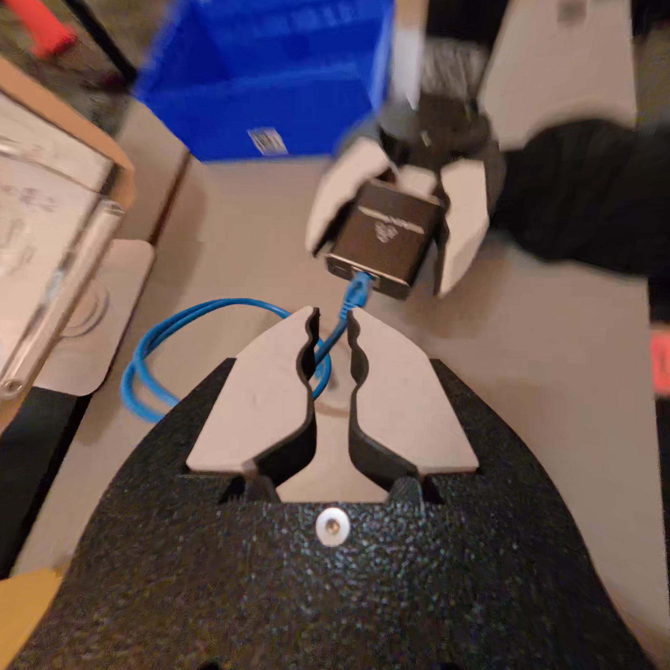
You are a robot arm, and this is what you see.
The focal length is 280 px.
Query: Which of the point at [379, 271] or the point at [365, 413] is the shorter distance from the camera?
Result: The point at [365, 413]
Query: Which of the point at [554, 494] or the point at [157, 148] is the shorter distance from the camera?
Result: The point at [554, 494]
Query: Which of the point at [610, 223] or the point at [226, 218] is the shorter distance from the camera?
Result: The point at [610, 223]
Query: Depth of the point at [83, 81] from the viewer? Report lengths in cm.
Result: 200.7 centimetres
